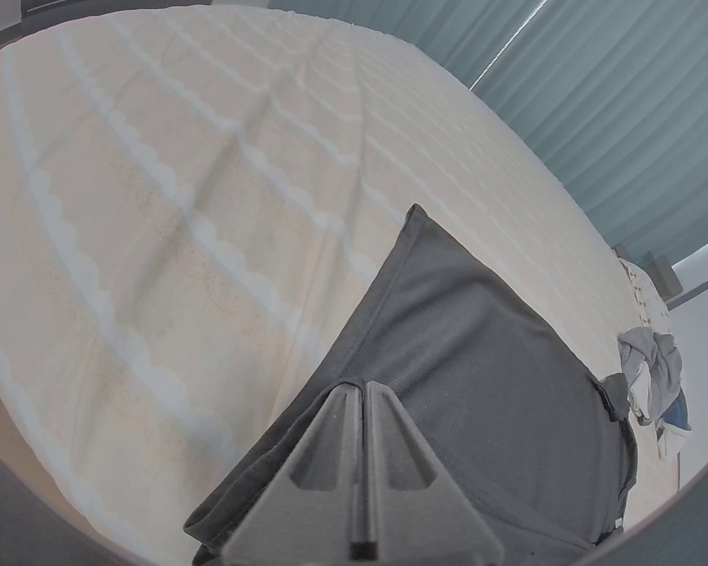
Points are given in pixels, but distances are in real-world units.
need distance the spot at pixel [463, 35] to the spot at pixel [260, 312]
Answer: About 1.639 m
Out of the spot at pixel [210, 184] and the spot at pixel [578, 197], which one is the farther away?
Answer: The spot at pixel [578, 197]
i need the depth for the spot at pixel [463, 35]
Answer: About 0.936 m
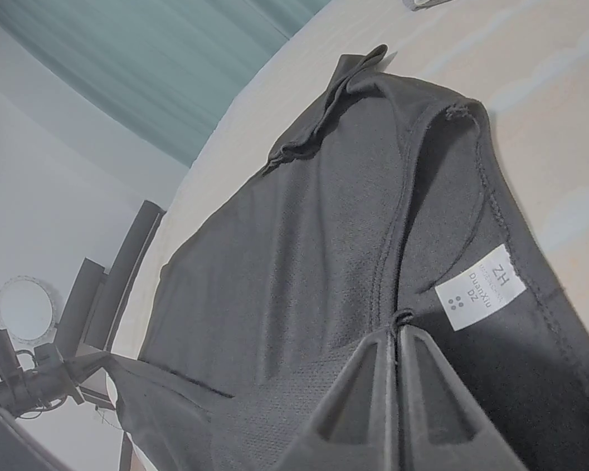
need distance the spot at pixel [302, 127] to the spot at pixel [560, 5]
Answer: About 0.236 m
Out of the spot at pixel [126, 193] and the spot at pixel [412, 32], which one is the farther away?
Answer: The spot at pixel [126, 193]
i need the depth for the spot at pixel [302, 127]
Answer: About 0.271 m
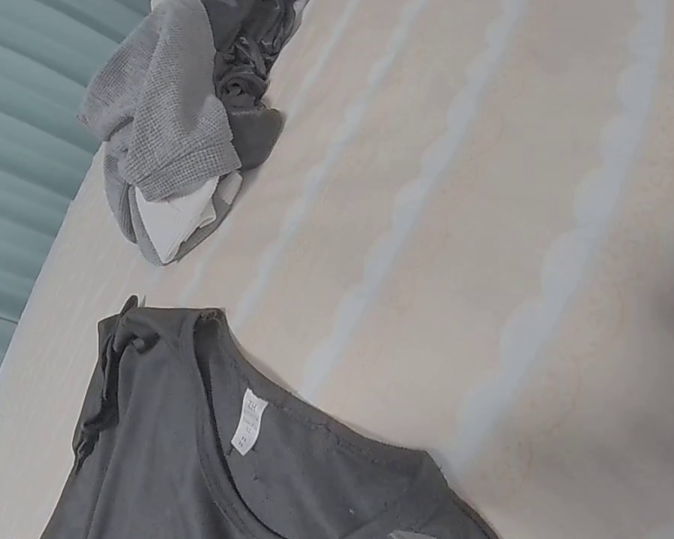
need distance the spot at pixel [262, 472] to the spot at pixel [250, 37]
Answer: About 0.369 m
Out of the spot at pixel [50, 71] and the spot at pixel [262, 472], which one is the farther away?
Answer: The spot at pixel [50, 71]
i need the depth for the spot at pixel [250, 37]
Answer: About 0.352 m
